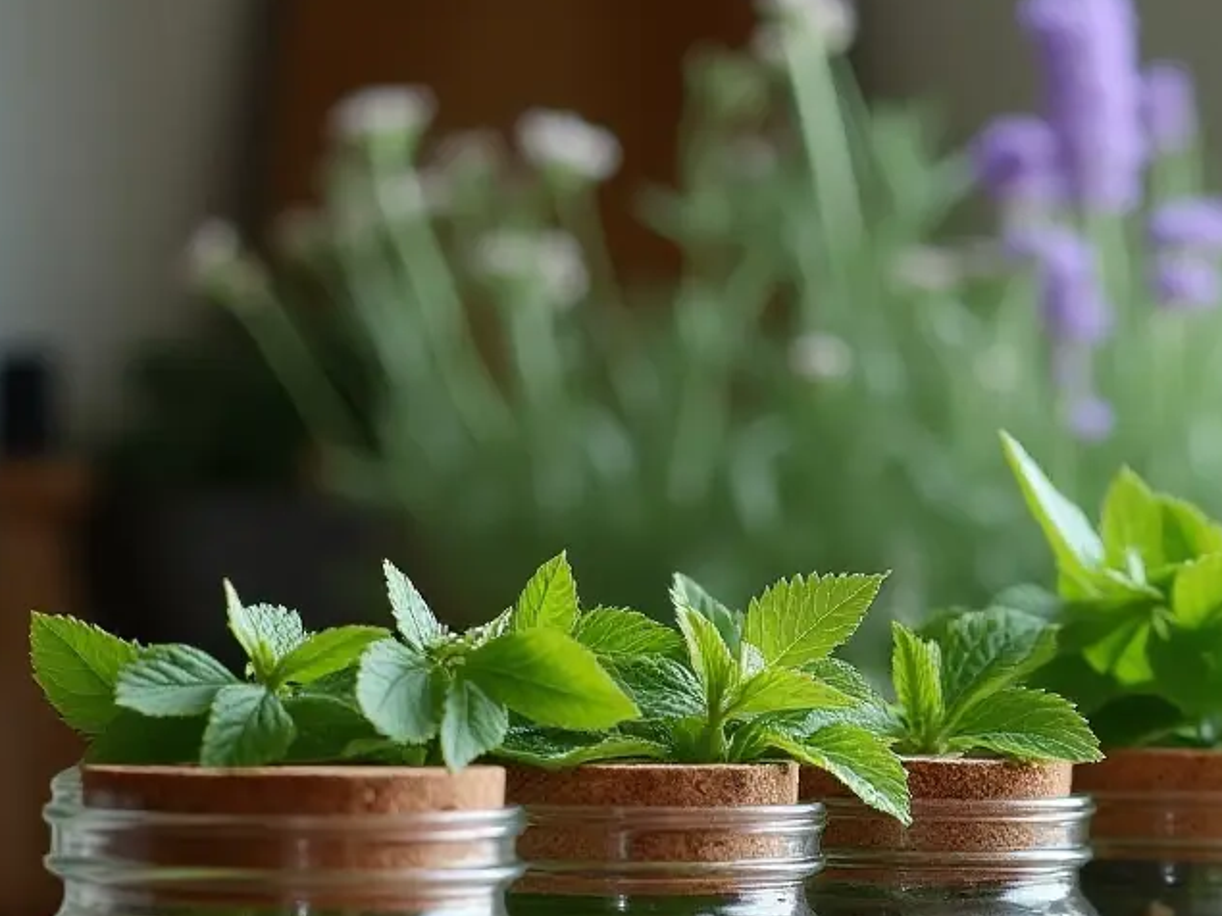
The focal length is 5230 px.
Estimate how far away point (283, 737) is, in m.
0.829
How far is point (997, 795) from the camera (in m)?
0.885
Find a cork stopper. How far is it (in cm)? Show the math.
Position in the image: (653, 822)
Edges: (526, 826), (814, 818)
Span in pixels = √((814 − 526)² + (826 − 818)²) = 288 px
Real span ≈ 4.7 cm
Distance = focal length × real span ÷ span in pixels = 5230 × 4.7 ÷ 288 = 85.4 cm
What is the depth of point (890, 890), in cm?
89.0
